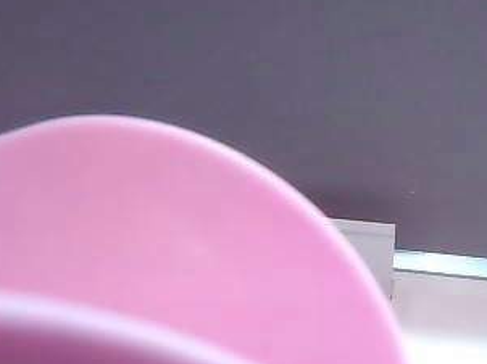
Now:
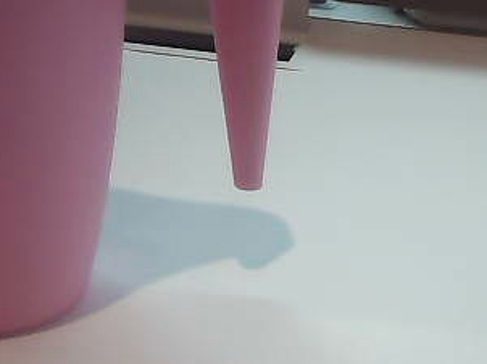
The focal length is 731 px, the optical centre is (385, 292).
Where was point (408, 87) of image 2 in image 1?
out of view
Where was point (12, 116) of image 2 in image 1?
out of view
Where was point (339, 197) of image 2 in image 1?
out of view
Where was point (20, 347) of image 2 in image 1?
out of view
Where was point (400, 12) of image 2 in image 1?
out of view
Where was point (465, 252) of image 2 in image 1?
out of view
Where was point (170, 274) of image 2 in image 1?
out of view
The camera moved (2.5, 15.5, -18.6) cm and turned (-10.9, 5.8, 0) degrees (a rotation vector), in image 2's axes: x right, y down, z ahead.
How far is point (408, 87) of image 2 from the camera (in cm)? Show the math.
Match in image 1: out of view, so can't triangulate
Estimated depth ≈ 60.7 cm
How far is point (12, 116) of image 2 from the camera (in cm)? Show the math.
Match in image 1: out of view, so can't triangulate
Estimated depth ≈ 25.8 cm
